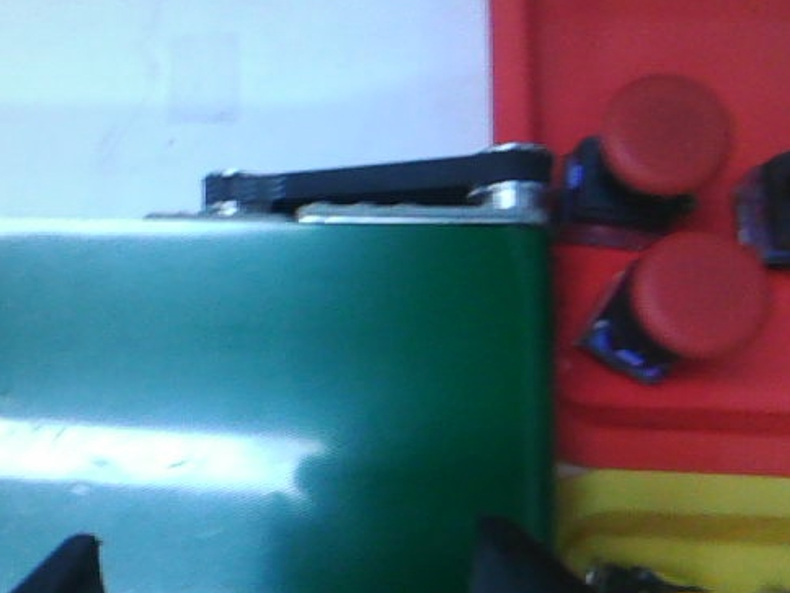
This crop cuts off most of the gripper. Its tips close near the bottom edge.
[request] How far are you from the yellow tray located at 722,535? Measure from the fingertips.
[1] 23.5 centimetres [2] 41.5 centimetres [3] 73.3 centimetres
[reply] [1] 23.5 centimetres
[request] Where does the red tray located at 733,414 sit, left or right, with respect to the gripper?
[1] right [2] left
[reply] [1] right
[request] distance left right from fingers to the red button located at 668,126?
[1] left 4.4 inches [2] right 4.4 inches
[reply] [2] right 4.4 inches
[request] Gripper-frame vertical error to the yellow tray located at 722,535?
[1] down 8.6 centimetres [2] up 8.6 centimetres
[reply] [1] down 8.6 centimetres
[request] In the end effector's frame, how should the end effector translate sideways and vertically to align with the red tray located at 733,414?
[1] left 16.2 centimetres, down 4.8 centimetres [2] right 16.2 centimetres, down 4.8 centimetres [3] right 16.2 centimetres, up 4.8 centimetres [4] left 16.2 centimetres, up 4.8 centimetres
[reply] [2] right 16.2 centimetres, down 4.8 centimetres
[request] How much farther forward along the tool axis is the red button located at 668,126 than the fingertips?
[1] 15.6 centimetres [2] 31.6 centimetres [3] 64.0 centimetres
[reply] [1] 15.6 centimetres
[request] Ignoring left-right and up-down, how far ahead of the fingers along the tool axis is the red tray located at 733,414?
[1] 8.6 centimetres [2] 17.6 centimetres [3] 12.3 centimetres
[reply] [2] 17.6 centimetres
